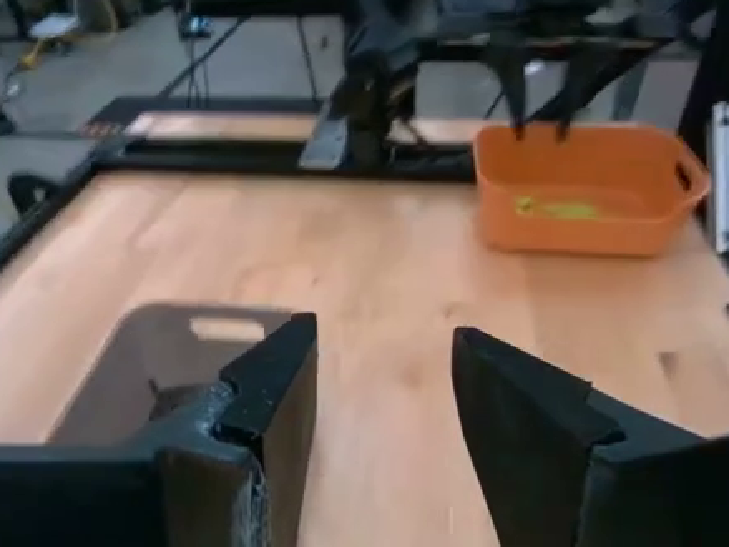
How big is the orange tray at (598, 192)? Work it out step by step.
True size ≈ 19.9 cm
Edges: (478, 187), (707, 191)
Size in the image = √((707 - 478)² + (191 - 187)²) = 229 px
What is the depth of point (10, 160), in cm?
281.9
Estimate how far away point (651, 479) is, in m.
0.05
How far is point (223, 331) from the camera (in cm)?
40.2
